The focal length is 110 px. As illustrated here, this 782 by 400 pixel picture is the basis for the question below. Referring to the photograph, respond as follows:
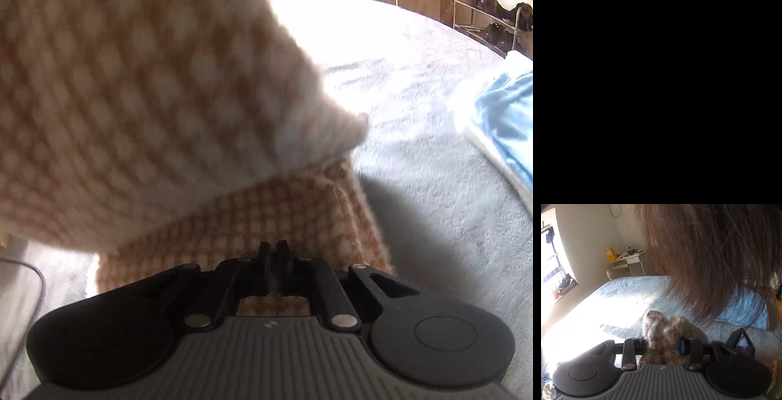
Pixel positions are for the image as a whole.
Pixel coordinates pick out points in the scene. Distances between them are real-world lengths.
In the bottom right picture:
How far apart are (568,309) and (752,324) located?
7.355ft

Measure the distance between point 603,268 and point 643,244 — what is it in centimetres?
93.1

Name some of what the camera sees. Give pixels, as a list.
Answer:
- bed [625, 293]

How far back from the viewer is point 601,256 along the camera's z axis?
6.054 ft

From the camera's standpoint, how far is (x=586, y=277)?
5.528ft

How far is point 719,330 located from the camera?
0.42 meters

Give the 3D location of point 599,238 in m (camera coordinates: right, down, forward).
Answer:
(-1.286, -1.402, 1.716)

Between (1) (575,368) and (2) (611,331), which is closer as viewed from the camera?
(1) (575,368)

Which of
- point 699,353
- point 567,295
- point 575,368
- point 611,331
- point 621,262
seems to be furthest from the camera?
point 621,262

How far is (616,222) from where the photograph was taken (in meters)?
1.90

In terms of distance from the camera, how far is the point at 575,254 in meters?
1.41

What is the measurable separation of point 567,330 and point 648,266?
1.59 metres

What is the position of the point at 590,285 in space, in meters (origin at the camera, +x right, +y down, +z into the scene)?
(-1.341, -0.412, 1.768)

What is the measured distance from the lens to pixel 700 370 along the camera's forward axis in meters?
0.06

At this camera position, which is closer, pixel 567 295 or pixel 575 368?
pixel 575 368

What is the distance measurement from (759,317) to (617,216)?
2.93 meters

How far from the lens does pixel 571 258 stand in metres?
1.35

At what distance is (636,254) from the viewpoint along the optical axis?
168.0 cm
